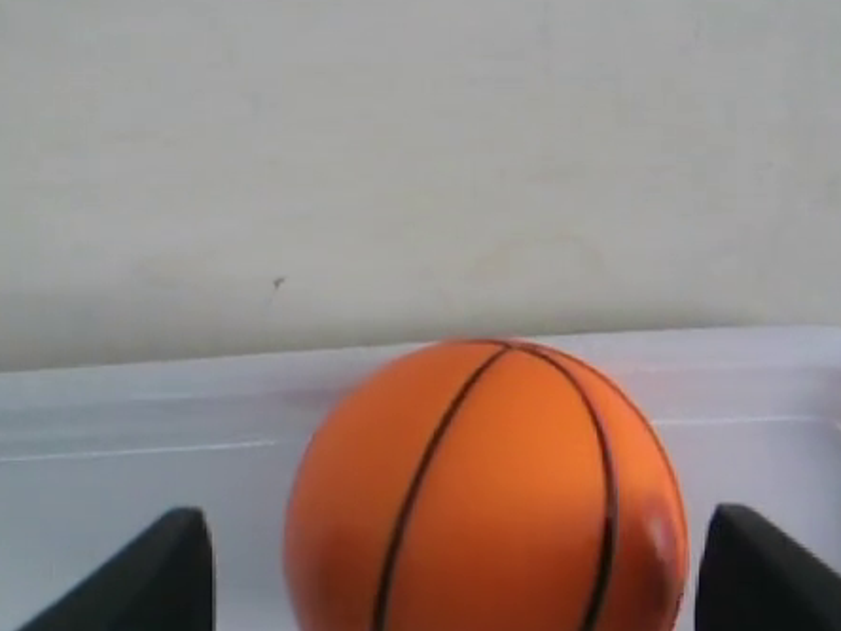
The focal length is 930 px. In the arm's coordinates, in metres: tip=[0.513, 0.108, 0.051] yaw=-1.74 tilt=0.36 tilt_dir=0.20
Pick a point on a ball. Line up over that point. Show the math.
Ball: at (487, 546)
Going straight down, the gripper lands at: (457, 575)
Error right in the image ≈ 0.004 m
Error up in the image ≈ 0.006 m
Image right, in the arm's axes = (cos(yaw), sin(yaw)) = (cos(-1.74), sin(-1.74)) = (-0.168, -0.986)
Image up, in the arm's axes = (-sin(yaw), cos(yaw)) = (0.986, -0.168)
Move = error right × image right + error up × image up = 0.004 × (-0.168, -0.986) + 0.006 × (0.986, -0.168) = (0.005, -0.005) m
Goal = tip + move = (0.513, 0.108) + (0.005, -0.005) = (0.518, 0.103) m
Distance to move = √(0.005² + (-0.005)²) = 0.007 m
Already lined up (within 0.02 m)? 0.007 < 0.02, so yes
